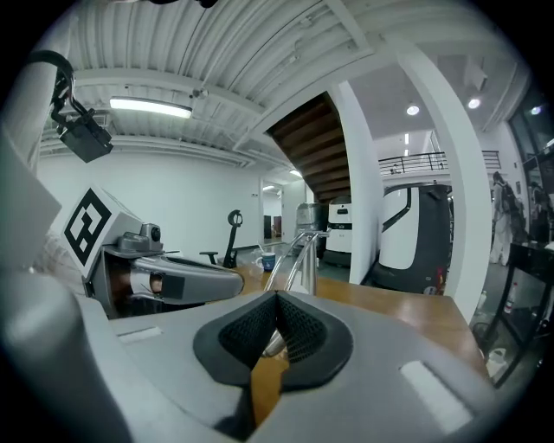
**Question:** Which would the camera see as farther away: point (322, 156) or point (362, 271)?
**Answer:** Point (322, 156)

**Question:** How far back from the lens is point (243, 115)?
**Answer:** ~1.85 meters

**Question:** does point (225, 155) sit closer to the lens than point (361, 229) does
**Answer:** No

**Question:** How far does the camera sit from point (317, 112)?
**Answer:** ~1.58 meters

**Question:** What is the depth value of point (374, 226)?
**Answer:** ~1.55 meters

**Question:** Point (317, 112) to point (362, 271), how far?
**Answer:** ~2.21 meters

